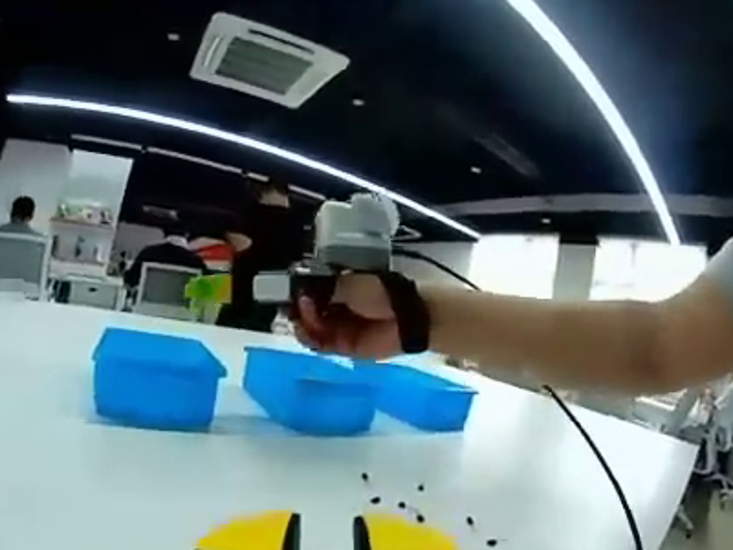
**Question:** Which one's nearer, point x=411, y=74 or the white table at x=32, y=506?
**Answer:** the white table at x=32, y=506

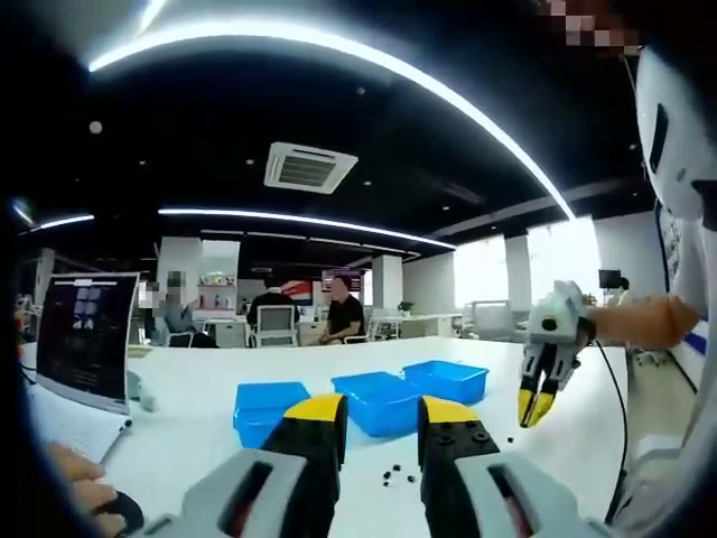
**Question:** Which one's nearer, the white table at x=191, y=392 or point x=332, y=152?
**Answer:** the white table at x=191, y=392

